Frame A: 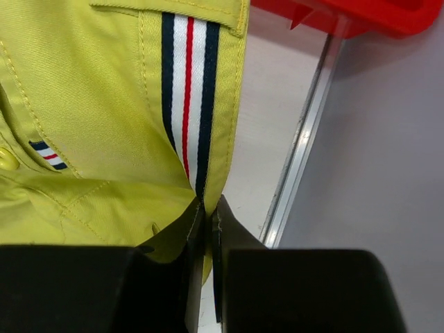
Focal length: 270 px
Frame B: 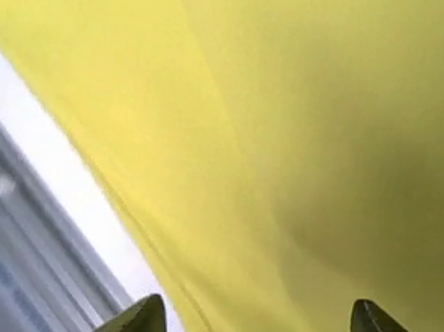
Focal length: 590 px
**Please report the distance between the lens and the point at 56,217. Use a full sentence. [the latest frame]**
The distance between the lens and the point at 56,217 is 34.1 cm.

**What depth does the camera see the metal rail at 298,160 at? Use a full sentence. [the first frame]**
From the look of it, the metal rail at 298,160 is 27.8 cm from the camera.

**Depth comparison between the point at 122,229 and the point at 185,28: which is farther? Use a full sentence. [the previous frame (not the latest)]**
Of the point at 122,229 and the point at 185,28, the one farther from the camera is the point at 122,229.

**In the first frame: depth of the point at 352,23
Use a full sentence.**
Measured from the camera, the point at 352,23 is 20.7 cm away.

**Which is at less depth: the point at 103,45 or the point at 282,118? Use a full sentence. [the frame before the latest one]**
Checking the point at 103,45 against the point at 282,118, the one with less depth is the point at 103,45.

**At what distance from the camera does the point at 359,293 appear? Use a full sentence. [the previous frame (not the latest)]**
The distance between the lens and the point at 359,293 is 3.1 cm.

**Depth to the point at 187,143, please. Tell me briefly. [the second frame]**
The point at 187,143 is at a depth of 21.3 cm.

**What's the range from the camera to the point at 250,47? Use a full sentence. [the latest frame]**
The point at 250,47 appears at a camera distance of 18.0 cm.

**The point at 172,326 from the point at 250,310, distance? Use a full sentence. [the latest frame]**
Measured in 3D, the distance from the point at 172,326 to the point at 250,310 is 9.6 cm.

